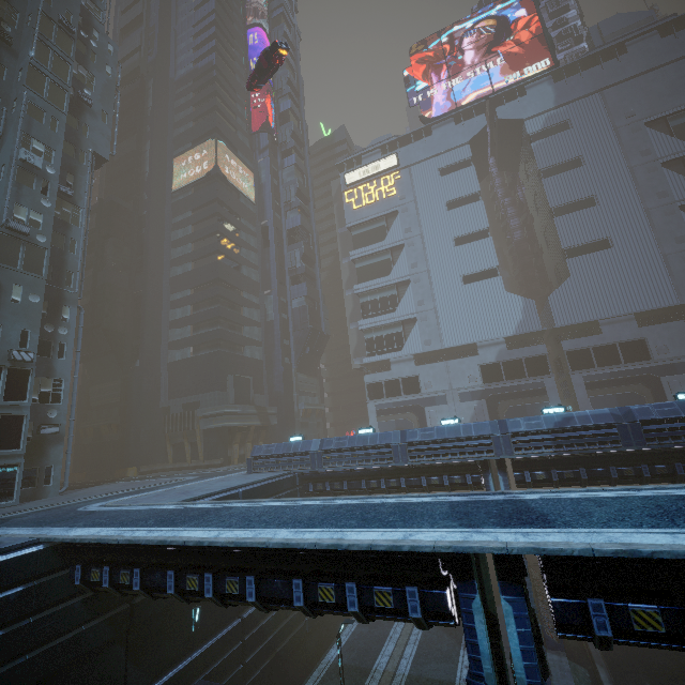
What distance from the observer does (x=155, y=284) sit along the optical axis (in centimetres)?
4578

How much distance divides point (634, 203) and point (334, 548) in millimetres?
53484

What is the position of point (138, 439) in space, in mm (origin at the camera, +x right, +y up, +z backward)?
(-23608, -11215, -39656)

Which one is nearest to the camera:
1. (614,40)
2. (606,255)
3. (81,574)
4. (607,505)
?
(607,505)

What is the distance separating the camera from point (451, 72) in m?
55.0

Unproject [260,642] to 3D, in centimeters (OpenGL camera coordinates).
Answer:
(-437, -1601, -1827)

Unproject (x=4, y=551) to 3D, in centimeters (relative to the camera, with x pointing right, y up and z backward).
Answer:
(-1001, -620, -1016)

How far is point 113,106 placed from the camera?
35469 mm

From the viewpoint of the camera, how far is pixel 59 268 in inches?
1071

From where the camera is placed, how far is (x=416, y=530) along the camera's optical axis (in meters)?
7.44

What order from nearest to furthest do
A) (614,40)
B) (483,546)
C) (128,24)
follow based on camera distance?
(483,546), (614,40), (128,24)

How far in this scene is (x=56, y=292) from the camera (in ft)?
87.4

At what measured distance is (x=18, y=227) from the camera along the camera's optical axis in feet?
77.9

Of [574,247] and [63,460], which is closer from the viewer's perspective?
[574,247]

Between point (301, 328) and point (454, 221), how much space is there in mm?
27448

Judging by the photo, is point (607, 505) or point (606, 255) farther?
point (606, 255)

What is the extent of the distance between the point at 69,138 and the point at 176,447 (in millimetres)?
32513

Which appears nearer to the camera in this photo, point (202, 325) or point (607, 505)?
point (607, 505)

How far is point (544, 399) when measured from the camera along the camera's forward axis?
4116 cm

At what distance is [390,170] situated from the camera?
56219 millimetres

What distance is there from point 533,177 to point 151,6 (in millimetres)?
69731

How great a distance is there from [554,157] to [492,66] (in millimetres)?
19102

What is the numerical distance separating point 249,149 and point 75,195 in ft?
114
